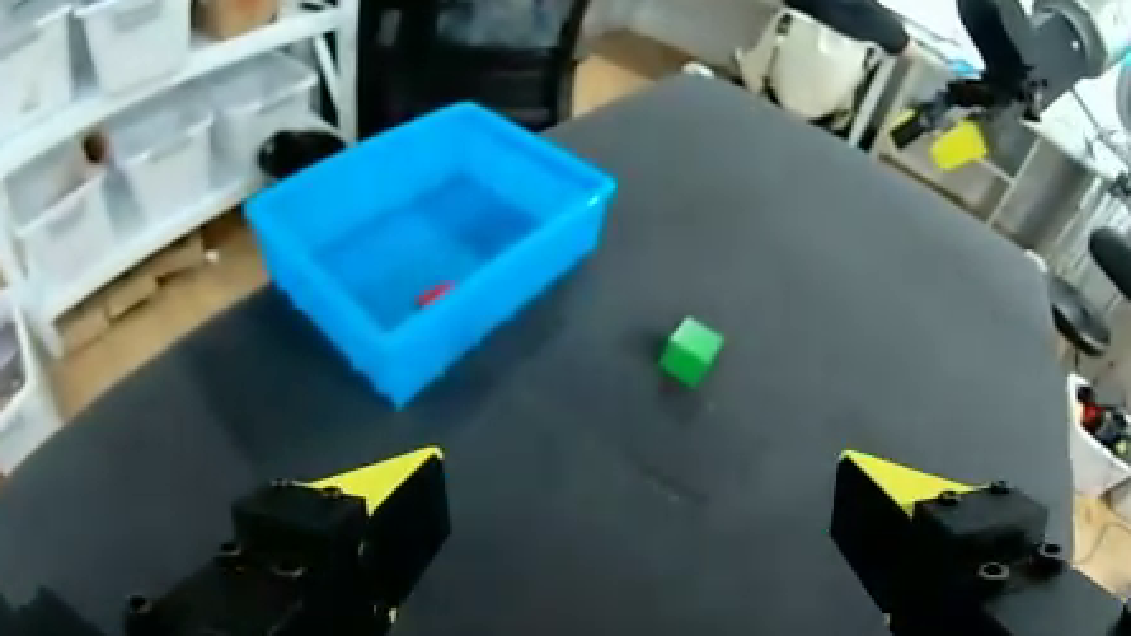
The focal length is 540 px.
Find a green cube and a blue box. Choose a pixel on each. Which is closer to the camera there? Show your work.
Green cube: pixel (692, 354), depth: about 35.7 cm
Blue box: pixel (369, 334), depth: about 25.0 cm
Compare the depths: 25.0 < 35.7
Closer: blue box
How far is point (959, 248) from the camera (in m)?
0.66
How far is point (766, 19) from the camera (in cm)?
286.2
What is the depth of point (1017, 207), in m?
2.52
